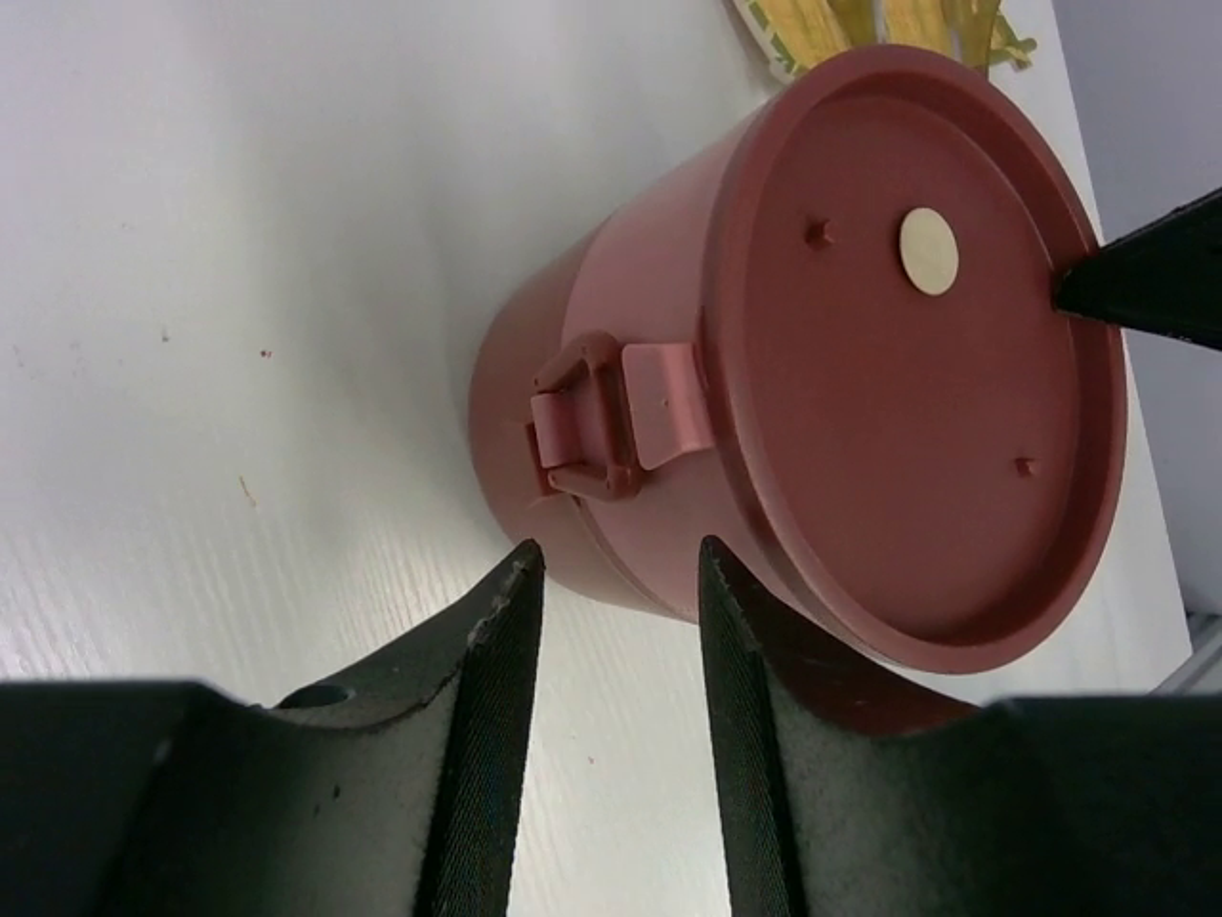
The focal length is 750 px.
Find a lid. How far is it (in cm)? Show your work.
Pixel: (923, 421)
Edge pixels: (830, 63), (995, 666)
Size in pixels = √((995 - 830)² + (666 - 63)²) = 625 px
Real size ≈ 13.9 cm
Depth = focal length · real size / size in pixels = 750 · 13.9 / 625 = 16.7 cm
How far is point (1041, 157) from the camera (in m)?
0.197
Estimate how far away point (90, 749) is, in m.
0.033
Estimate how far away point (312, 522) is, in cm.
25.2
